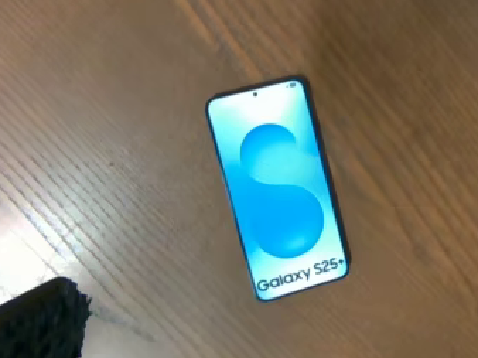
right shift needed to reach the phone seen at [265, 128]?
nope
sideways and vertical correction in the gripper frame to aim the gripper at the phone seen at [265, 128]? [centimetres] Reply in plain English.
To line the gripper up with the phone seen at [265, 128] in its own frame, it should move 3.1 centimetres to the left and 6.5 centimetres down.
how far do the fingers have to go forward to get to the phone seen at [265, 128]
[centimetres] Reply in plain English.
Along where the gripper points, the separation between its tips and the phone seen at [265, 128] is 23.7 centimetres.
